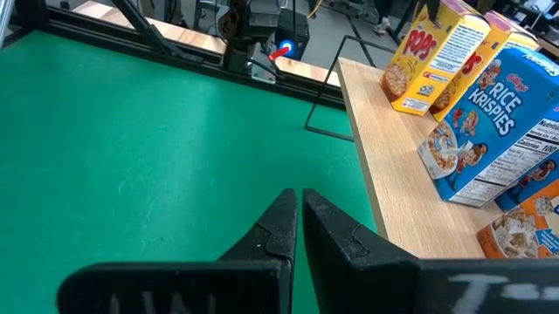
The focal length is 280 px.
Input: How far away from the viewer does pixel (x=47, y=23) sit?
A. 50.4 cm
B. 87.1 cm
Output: A
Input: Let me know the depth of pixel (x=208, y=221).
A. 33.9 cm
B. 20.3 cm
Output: A
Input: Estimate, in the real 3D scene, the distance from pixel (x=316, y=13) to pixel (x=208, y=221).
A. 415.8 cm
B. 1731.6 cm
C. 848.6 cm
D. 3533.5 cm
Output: A
